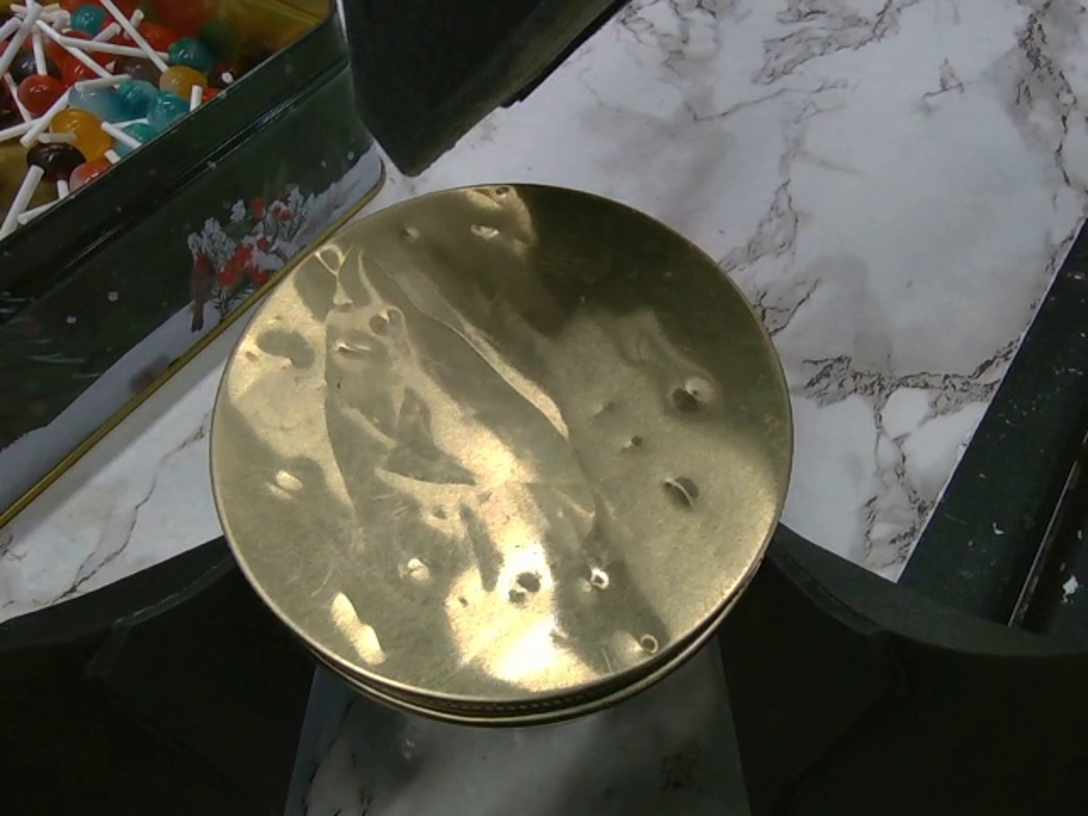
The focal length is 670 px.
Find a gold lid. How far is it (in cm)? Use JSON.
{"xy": [502, 449], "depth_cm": 9.0}
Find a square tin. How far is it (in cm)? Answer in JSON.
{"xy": [155, 289], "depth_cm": 15.9}
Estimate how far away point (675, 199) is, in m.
0.209
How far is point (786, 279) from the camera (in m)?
0.193
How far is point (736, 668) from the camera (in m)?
0.120
